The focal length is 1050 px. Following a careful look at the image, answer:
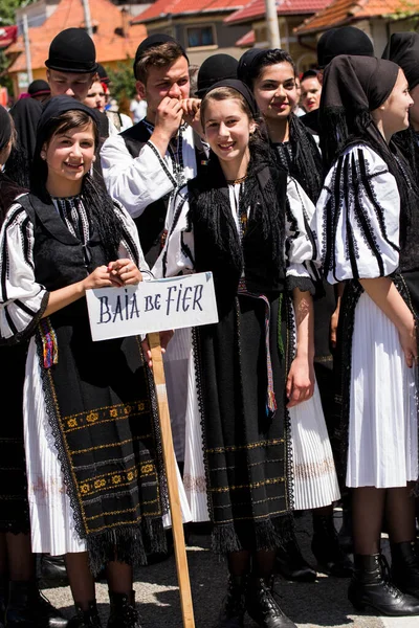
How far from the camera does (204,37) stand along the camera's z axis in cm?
5628

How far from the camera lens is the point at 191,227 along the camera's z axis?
405cm

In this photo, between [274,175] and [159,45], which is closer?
[274,175]

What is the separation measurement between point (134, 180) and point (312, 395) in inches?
49.4

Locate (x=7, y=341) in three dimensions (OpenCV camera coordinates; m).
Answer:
(-0.74, 0.10, 3.85)

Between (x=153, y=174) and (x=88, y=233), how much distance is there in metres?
0.72

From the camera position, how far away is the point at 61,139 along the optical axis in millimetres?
3877

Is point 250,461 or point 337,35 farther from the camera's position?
point 337,35

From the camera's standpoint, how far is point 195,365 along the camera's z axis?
4.05 metres

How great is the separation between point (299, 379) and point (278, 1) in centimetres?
3751

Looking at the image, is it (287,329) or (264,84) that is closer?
(287,329)

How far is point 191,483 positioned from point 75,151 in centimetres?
134

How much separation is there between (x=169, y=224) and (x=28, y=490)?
1.18 m

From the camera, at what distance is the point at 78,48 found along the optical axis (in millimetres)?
5543

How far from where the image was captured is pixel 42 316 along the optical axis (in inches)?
150

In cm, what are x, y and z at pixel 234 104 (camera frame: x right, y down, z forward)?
(9, -81, 401)

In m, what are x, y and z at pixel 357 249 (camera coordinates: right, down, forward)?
(0.55, -0.24, 3.89)

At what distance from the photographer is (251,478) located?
3906 mm

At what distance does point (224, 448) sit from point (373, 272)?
2.84ft

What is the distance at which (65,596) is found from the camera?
4594 mm

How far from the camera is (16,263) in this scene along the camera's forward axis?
378 cm
